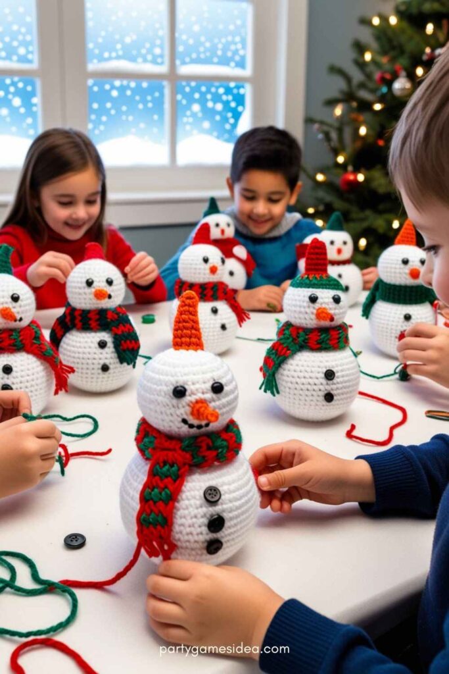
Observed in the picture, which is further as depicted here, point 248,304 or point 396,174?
point 248,304

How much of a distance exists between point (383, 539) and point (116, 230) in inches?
49.8

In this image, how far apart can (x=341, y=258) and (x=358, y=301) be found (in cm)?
13

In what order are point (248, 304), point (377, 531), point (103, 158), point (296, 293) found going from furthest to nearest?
point (103, 158), point (248, 304), point (296, 293), point (377, 531)

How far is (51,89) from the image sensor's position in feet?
7.12

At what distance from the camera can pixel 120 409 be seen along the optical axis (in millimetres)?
861

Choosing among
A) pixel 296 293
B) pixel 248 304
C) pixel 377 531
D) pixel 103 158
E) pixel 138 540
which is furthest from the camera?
pixel 103 158

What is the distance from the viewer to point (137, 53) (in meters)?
2.30

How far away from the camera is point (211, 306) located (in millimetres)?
1030

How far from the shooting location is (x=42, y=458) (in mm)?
613

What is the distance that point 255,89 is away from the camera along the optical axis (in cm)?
250

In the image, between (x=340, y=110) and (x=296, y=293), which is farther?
(x=340, y=110)

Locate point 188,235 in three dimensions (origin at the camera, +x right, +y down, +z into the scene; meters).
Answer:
(-0.14, -0.38, 2.49)

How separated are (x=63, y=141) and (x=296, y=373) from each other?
96 cm

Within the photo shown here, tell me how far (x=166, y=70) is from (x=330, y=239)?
1.35 metres

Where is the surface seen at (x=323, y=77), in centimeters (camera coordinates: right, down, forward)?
(39, -101, 258)

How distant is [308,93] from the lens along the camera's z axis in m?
2.57

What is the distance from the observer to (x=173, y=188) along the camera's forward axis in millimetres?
2482

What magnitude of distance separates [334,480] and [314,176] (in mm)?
2028

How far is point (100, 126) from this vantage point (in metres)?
2.31

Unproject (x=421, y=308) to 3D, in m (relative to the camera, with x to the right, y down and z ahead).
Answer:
(0.31, -0.04, 1.03)

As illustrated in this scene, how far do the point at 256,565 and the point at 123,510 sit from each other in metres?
0.12

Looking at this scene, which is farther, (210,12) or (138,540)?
(210,12)
